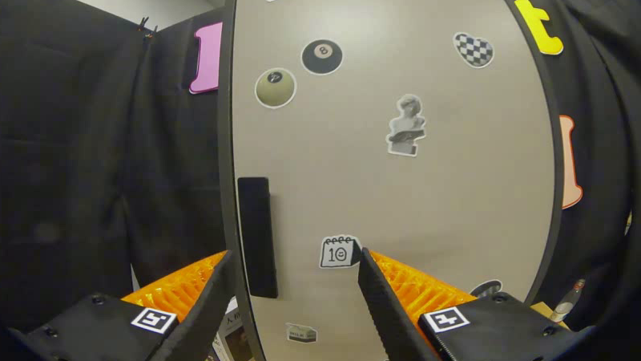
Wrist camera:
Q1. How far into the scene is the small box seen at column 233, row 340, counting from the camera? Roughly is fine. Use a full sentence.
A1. The small box seen at column 233, row 340 is at a depth of 16 inches.

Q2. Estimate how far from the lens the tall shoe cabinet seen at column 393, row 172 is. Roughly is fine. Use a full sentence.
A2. The estimated depth of the tall shoe cabinet seen at column 393, row 172 from the camera is 9 inches.

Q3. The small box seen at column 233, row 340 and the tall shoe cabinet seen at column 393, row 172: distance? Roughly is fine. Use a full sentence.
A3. From the small box seen at column 233, row 340 to the tall shoe cabinet seen at column 393, row 172 it is 18 inches.

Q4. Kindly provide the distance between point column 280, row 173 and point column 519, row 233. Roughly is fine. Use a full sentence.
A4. The segment joining point column 280, row 173 and point column 519, row 233 has a length of 11 inches.

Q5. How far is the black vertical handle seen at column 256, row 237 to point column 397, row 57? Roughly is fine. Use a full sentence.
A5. distance from the black vertical handle seen at column 256, row 237 to point column 397, row 57 is roughly 10 inches

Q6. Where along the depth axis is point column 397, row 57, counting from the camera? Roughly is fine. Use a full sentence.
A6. Measured from the camera, point column 397, row 57 is 9 inches away.

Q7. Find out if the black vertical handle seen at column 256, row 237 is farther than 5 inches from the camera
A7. yes

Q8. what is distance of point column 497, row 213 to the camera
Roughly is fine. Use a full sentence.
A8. The camera's distance to point column 497, row 213 comes out to 9 inches.

